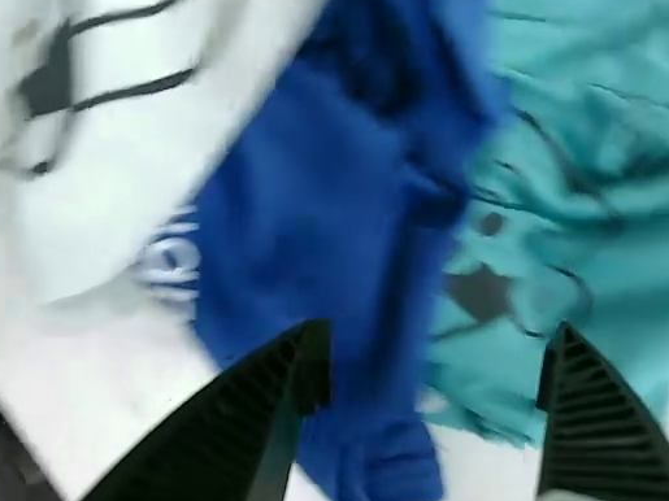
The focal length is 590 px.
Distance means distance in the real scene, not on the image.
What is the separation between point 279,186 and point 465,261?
0.071m

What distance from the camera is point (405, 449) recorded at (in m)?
0.216

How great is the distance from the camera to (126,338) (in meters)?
0.244

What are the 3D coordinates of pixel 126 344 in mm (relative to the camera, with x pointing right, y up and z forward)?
(-85, -38, 244)

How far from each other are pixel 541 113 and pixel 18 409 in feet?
0.787

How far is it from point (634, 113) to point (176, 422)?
17.9 centimetres

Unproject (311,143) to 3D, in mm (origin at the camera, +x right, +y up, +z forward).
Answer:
(-7, 34, 187)

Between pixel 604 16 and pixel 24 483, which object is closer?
pixel 604 16

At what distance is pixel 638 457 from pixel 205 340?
0.134 meters

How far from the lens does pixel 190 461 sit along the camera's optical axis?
0.091 m

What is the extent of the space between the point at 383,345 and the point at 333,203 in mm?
49

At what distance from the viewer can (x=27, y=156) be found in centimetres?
15.5

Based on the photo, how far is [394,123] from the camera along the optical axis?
194 mm

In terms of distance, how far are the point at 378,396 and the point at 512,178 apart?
0.091 m

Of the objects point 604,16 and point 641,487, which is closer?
point 641,487

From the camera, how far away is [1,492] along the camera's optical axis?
1.052 meters

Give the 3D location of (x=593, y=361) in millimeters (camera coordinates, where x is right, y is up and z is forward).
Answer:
(50, -21, 112)

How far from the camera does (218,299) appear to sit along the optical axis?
0.633 ft

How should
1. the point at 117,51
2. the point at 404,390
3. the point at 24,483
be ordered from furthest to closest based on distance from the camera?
the point at 24,483
the point at 404,390
the point at 117,51

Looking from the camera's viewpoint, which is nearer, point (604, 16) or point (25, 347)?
point (604, 16)

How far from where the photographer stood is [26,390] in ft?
0.818

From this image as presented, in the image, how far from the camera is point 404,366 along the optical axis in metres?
0.183

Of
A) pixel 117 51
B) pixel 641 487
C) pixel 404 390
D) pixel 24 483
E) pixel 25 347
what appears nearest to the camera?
pixel 641 487
